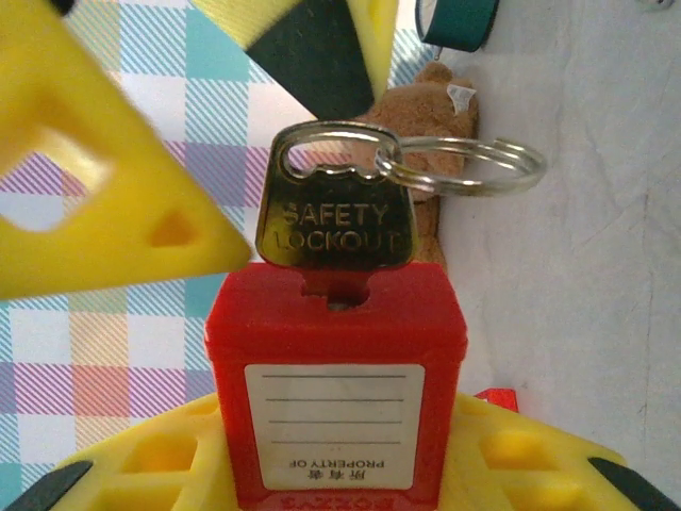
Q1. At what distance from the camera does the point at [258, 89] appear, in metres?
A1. around 0.588 m

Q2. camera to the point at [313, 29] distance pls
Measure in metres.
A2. around 0.065 m

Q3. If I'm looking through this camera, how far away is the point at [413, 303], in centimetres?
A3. around 6.3 cm

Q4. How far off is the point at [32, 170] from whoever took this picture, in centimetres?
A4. around 58.8 cm

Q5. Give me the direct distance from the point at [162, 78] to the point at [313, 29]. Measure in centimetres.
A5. around 60.8 cm

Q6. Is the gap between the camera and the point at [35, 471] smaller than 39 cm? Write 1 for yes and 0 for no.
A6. 0

